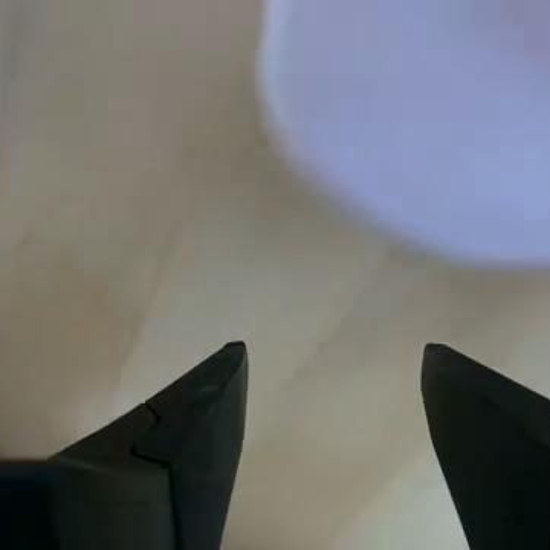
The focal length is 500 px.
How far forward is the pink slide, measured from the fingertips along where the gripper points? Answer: About 0.4 in.
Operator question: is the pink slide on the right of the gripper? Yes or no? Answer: Yes.
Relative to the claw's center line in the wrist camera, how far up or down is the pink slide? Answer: 2.0 in up.
